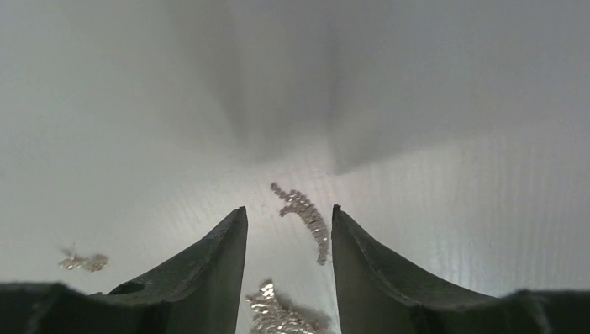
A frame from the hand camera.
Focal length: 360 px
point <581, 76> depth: 13.8 cm
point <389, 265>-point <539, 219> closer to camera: point <389, 265>
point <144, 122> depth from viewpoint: 16.3 cm
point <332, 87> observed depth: 14.9 cm
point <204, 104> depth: 15.7 cm
